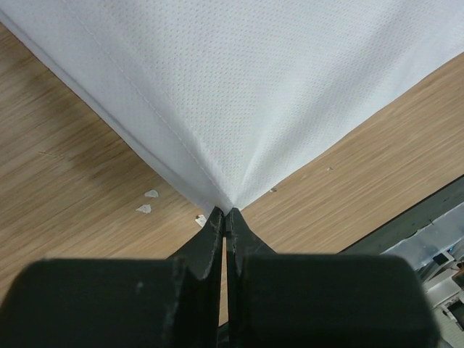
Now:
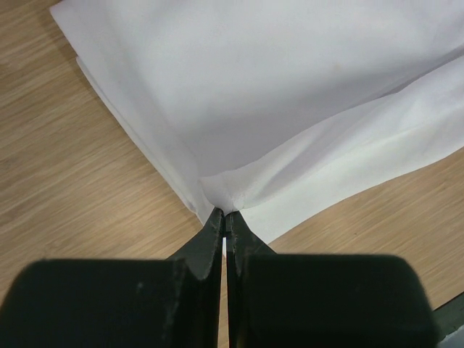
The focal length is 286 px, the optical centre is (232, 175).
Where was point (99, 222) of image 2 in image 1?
out of view
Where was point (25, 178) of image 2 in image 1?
out of view
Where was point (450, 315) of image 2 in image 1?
[433, 206]
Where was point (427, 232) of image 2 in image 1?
out of view
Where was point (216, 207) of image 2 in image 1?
on the gripper
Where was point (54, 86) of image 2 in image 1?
out of view
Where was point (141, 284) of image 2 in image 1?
on the gripper
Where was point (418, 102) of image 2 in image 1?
out of view
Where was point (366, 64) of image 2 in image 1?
out of view
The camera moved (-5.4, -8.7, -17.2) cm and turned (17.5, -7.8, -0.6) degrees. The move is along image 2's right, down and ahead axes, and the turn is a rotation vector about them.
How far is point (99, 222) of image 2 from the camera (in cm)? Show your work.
Match in image 1: out of view, so can't triangulate
Depth by eye ≈ 19.7 cm
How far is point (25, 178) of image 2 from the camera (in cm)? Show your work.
Match in image 1: out of view, so can't triangulate
Depth by eye ≈ 16.9 cm
